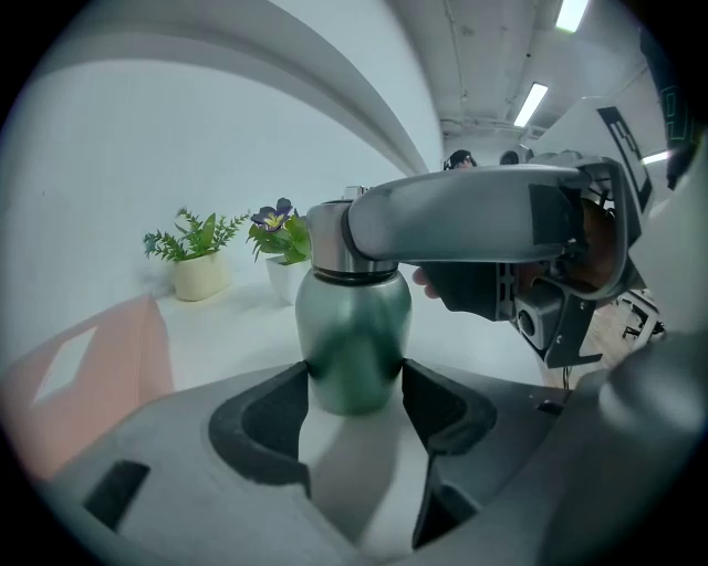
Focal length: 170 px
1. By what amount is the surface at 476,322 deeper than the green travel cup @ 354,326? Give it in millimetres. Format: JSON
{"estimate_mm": 136}
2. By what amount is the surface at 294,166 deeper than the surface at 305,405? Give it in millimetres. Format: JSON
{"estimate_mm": 405}
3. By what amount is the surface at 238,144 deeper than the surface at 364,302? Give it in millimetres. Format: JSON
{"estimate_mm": 243}
